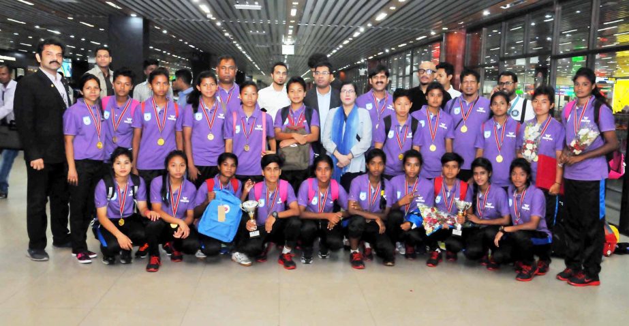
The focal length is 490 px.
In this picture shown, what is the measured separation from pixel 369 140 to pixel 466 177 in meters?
1.03

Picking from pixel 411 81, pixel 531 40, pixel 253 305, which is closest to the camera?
pixel 253 305

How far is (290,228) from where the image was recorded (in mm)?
4328

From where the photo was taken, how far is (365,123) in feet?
15.6

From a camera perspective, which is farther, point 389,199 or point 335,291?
point 389,199

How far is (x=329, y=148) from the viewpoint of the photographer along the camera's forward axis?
189 inches

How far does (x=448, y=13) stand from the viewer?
1031cm

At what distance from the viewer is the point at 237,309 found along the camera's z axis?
328cm

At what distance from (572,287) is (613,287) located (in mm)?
357

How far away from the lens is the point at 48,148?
415cm

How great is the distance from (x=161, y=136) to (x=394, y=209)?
2.27 m

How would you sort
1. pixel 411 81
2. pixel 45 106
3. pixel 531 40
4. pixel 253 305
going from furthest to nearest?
pixel 411 81 > pixel 531 40 > pixel 45 106 > pixel 253 305

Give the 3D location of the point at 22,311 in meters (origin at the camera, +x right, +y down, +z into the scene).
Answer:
(-1.90, 0.97, 3.17)

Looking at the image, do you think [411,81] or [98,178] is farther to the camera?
[411,81]

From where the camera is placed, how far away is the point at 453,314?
329 centimetres

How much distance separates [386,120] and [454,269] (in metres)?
1.55

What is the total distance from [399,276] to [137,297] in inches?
80.7

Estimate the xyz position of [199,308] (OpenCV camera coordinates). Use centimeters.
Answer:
(-78, 98, 328)

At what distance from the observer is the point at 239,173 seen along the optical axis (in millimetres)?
4660

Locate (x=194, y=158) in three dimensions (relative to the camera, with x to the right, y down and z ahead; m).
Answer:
(-1.14, -0.04, 4.63)

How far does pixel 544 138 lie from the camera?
4.27 metres

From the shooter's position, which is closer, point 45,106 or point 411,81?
point 45,106

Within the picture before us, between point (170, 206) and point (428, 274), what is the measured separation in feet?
7.63
